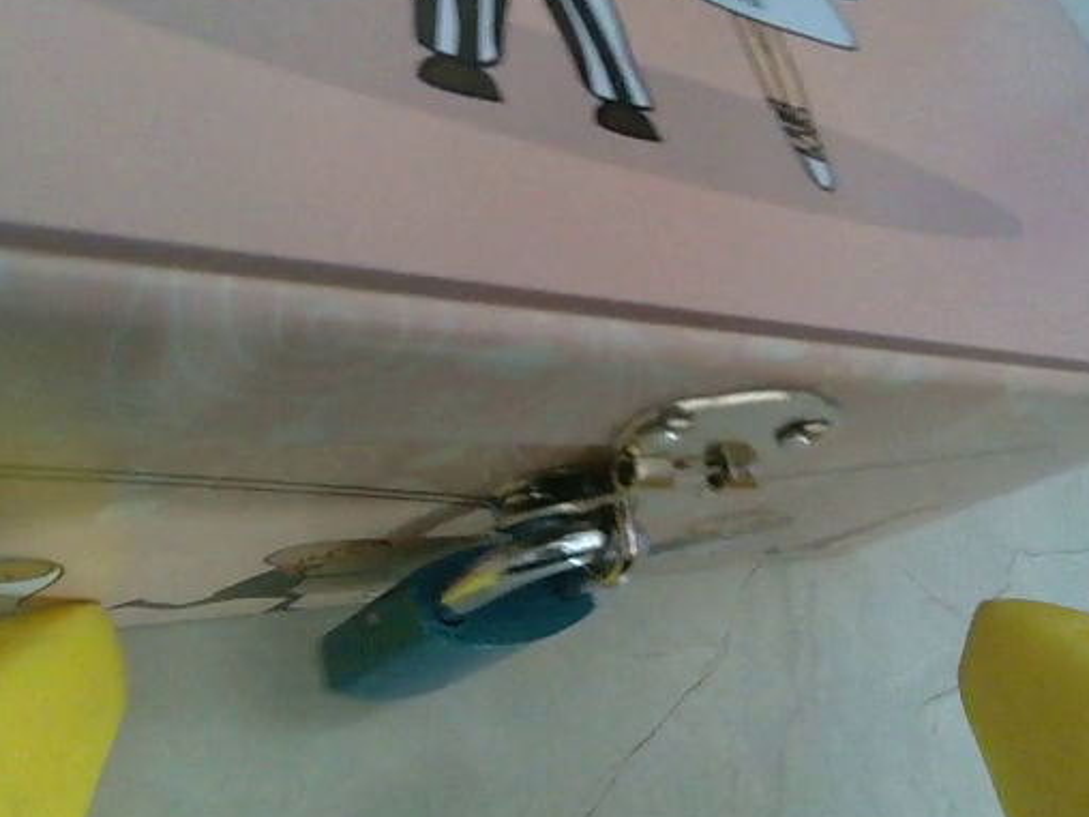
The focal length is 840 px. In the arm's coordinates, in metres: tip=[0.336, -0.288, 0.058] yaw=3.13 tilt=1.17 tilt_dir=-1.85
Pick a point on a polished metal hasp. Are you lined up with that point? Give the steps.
Polished metal hasp: pixel (729, 432)
Spot straight below the gripper: (517, 660)
Gap right in the image ≈ 0.001 m
Gap up in the image ≈ 0.012 m
Image right, in the arm's axes = (cos(yaw), sin(yaw)) = (cos(3.13), sin(3.13)) = (-1.000, 0.012)
Image up, in the arm's axes = (-sin(yaw), cos(yaw)) = (-0.012, -1.000)
Move = gap right × image right + gap up × image up = 0.001 × (-1.000, 0.012) + 0.012 × (-0.012, -1.000) = (-0.001, -0.012) m
Target = tip + move = (0.336, -0.288) + (-0.001, -0.012) = (0.335, -0.300) m
Distance to move = √((-0.001)² + (-0.012)²) = 0.012 m
Lined up (within 0.02 m)? 0.012 < 0.02, so yes
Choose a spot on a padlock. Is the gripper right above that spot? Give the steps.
Padlock: pixel (472, 605)
Spot straight below the gripper: (517, 660)
Gap right in the image ≈ -0.008 m
Gap up in the image ≈ 0.004 m
Image right, in the arm's axes = (cos(yaw), sin(yaw)) = (cos(3.13), sin(3.13)) = (-1.000, 0.012)
Image up, in the arm's axes = (-sin(yaw), cos(yaw)) = (-0.012, -1.000)
Move = gap right × image right + gap up × image up = -0.008 × (-1.000, 0.012) + 0.004 × (-0.012, -1.000) = (0.008, -0.004) m
Target = tip + move = (0.336, -0.288) + (0.008, -0.004) = (0.344, -0.292) m
Distance to move = √(0.008² + (-0.004)²) = 0.009 m
Lined up (within 0.02 m)? 0.009 < 0.02, so yes
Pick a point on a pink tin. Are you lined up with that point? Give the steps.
Pink tin: pixel (185, 28)
Spot straight below the gripper: (517, 660)
Gap right in the image ≈ -0.053 m
Gap up in the image ≈ 0.020 m
Image right, in the arm's axes = (cos(yaw), sin(yaw)) = (cos(3.13), sin(3.13)) = (-1.000, 0.012)
Image up, in the arm's axes = (-sin(yaw), cos(yaw)) = (-0.012, -1.000)
Move = gap right × image right + gap up × image up = -0.053 × (-1.000, 0.012) + 0.020 × (-0.012, -1.000) = (0.053, -0.021) m
Target = tip + move = (0.336, -0.288) + (0.053, -0.021) = (0.389, -0.309) m
Distance to move = √(0.053² + (-0.021)²) = 0.057 m
Lined up (within 0.02 m)? 0.057 ≥ 0.02, so no
